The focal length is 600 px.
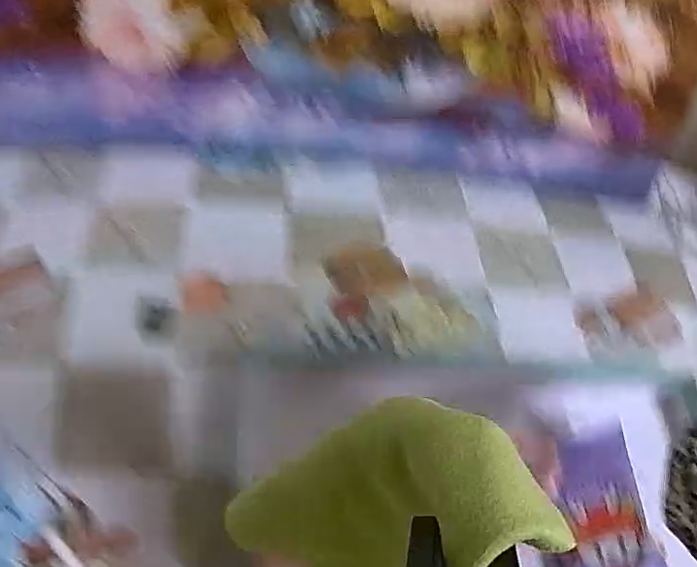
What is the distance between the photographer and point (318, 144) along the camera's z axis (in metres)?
0.434

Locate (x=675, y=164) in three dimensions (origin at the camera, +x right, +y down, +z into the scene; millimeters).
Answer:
(350, -143, 577)

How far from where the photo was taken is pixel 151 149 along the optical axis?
41.7 cm

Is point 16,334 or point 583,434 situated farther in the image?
point 583,434

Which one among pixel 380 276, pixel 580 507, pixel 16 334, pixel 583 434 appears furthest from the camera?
pixel 380 276

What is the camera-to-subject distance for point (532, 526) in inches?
4.13

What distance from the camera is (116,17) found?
35.6 cm

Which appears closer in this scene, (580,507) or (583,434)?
(580,507)

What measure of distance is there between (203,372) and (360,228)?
15.0 centimetres

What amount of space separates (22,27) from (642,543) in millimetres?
504

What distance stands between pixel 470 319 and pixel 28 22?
37.1cm

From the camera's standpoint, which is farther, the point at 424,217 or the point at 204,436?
the point at 424,217

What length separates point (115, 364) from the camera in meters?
0.313

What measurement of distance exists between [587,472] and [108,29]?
413 millimetres

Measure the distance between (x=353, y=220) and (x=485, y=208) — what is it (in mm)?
108

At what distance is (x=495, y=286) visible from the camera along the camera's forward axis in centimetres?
40.0

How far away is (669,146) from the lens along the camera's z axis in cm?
46.3

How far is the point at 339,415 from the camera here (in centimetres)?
31.8

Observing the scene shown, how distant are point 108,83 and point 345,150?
18.3cm

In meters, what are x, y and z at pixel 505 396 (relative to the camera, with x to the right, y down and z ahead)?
(0.094, 0.067, 0.344)

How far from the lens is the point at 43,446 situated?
0.276 meters

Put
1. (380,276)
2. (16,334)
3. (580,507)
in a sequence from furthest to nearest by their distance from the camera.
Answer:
(380,276) > (16,334) > (580,507)

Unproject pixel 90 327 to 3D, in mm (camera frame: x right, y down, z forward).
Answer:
(-150, 20, 323)
